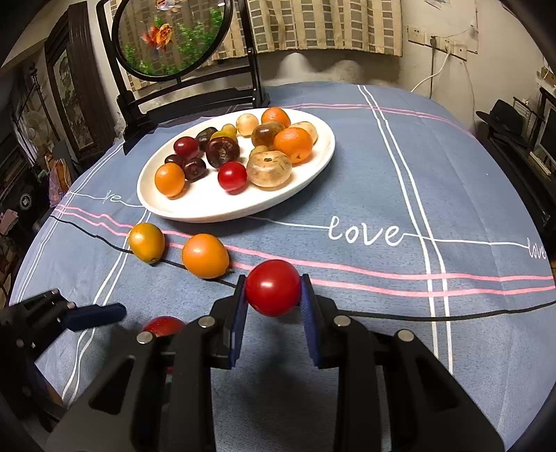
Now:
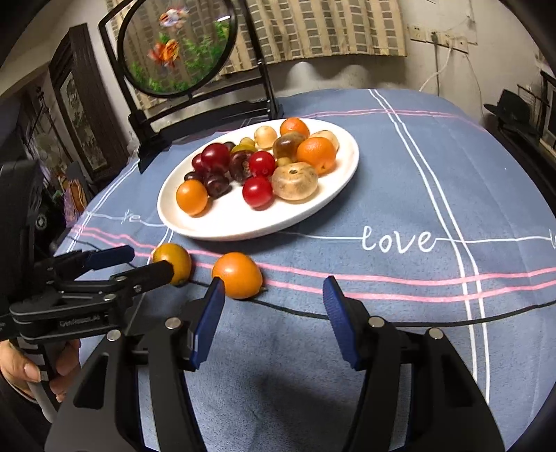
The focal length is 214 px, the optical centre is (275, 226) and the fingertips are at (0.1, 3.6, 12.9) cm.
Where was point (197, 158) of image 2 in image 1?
[179, 142]
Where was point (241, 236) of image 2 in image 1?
[213, 219]
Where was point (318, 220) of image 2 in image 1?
[288, 207]
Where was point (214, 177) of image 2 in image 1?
[193, 161]
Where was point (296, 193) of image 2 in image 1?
[269, 180]
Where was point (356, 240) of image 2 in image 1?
[323, 229]
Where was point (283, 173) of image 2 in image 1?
[257, 160]
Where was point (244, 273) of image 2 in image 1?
[212, 254]
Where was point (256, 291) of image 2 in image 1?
[222, 272]
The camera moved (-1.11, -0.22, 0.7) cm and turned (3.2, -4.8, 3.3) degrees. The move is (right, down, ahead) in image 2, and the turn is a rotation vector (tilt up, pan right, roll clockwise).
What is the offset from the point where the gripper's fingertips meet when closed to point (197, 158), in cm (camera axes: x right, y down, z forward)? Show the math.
Match in image 1: (179, 142)
Lens distortion: too large to triangulate
Estimated depth ≈ 27.3 cm
Right of the camera ≈ -10.8 cm
Down from the camera ≈ -9.5 cm
Offset = (right, down, depth) - fingertips = (-10.8, -9.5, 27.3) - (0.1, 3.6, 12.9) = (-10.9, -13.1, 14.4) cm
Between the fingers? no
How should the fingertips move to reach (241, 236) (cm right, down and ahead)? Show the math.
Match in image 1: (213, 219)
Lens distortion: too large to triangulate
Estimated depth ≈ 16.7 cm
Right of the camera = (x - centre x) · depth / focal length = (241 - 275) · 16.7 / 214 = -2.7 cm
Down from the camera = (y - centre y) · depth / focal length = (236 - 226) · 16.7 / 214 = 0.8 cm
Offset = (right, down, depth) - fingertips = (-2.7, 0.8, 16.7) - (0.1, 3.6, 12.9) = (-2.8, -2.8, 3.8) cm
Between the fingers? no
